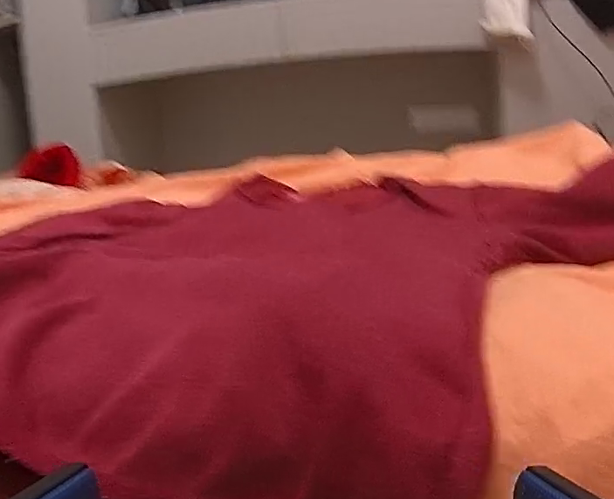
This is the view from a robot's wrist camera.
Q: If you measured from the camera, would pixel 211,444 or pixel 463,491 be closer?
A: Pretty sure it's pixel 463,491.
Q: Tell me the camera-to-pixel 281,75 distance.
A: That's 8.1 ft.
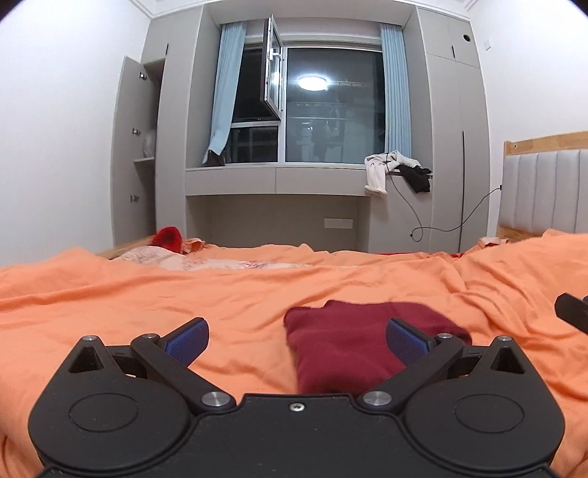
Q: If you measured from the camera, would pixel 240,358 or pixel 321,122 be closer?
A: Pretty sure it's pixel 240,358.
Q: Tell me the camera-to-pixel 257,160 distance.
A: That's 8.2 ft.
